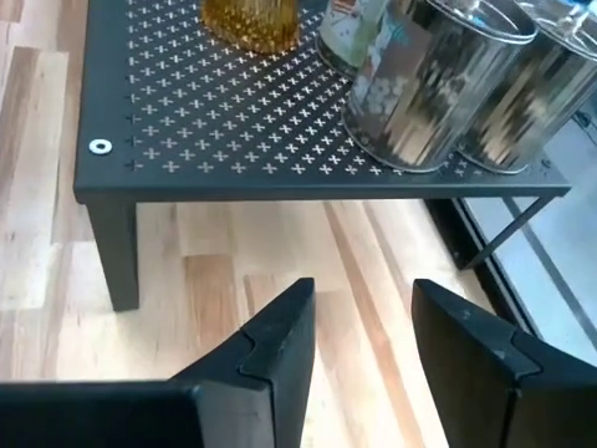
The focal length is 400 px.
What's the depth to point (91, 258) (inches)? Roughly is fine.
12 inches
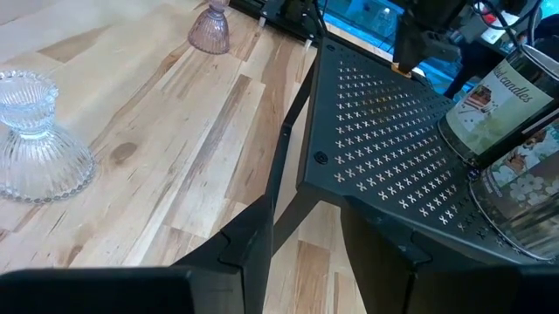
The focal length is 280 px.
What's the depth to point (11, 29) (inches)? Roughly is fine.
13 inches
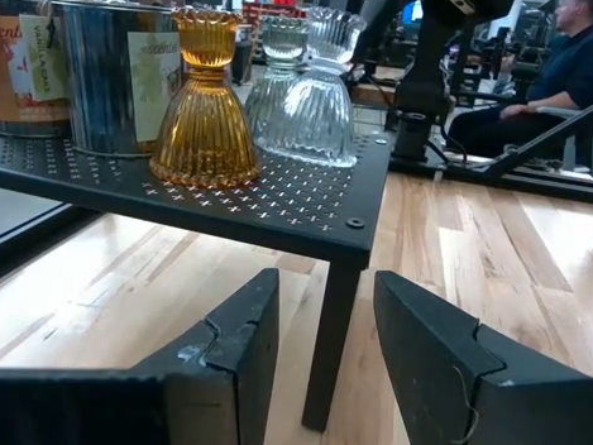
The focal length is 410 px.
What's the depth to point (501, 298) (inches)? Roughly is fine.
16 inches
